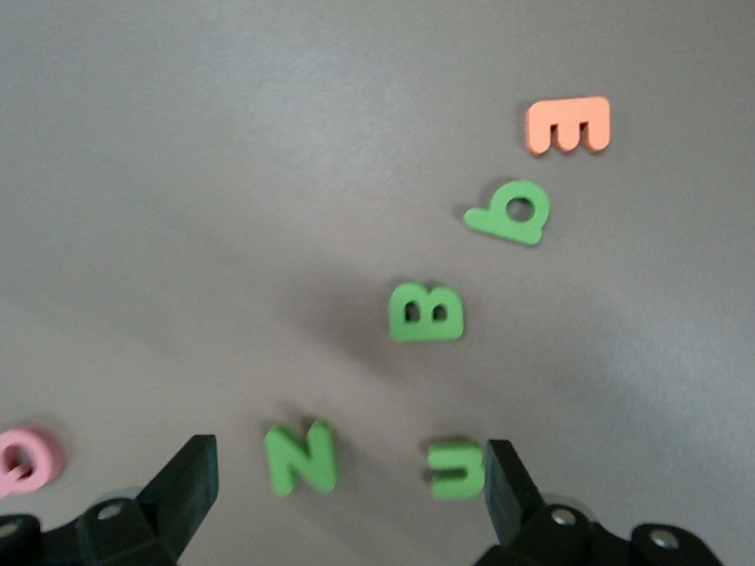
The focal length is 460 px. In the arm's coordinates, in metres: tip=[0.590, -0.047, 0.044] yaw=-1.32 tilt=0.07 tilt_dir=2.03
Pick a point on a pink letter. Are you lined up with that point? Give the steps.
Pink letter: pixel (24, 460)
Where the gripper would land: (366, 410)
Error right in the picture ≈ -0.176 m
Error up in the picture ≈ -0.029 m
Picture right, in the arm's axes = (cos(yaw), sin(yaw)) = (cos(-1.32), sin(-1.32)) = (0.248, -0.969)
Picture up, in the arm's axes = (-sin(yaw), cos(yaw)) = (0.969, 0.248)
Move = error right × picture right + error up × picture up = -0.176 × (0.248, -0.969) + (-0.029) × (0.969, 0.248) = (-0.072, 0.163) m
Goal = tip + move = (0.590, -0.047) + (-0.072, 0.163) = (0.518, 0.116) m
Distance to move = √((-0.072)² + 0.163²) = 0.178 m
Lined up (within 0.02 m)? 0.178 ≥ 0.02, so no
